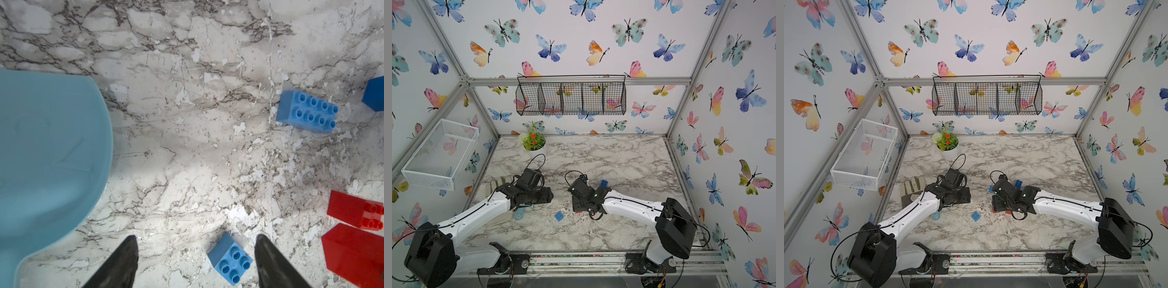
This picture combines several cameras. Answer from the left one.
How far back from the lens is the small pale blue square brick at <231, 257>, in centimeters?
17.7 centimeters
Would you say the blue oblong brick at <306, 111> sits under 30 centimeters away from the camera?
Yep
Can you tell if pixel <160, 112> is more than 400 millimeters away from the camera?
Nope
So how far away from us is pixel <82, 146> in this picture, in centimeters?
15.0 centimeters
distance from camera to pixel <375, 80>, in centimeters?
23.0 centimeters
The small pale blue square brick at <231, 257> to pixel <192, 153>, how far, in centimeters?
10.6 centimeters
